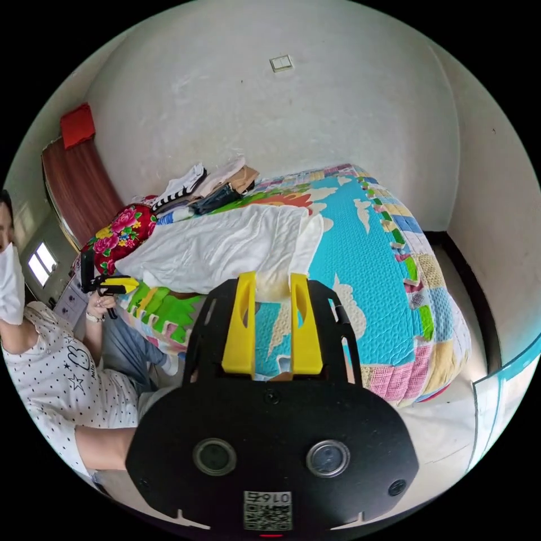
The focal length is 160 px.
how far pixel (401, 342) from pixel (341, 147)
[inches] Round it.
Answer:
57
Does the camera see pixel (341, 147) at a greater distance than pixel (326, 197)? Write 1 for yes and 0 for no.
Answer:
1
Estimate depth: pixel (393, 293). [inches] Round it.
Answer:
10
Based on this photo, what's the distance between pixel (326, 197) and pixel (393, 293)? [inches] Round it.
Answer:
21
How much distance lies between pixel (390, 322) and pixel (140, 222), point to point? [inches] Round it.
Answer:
79
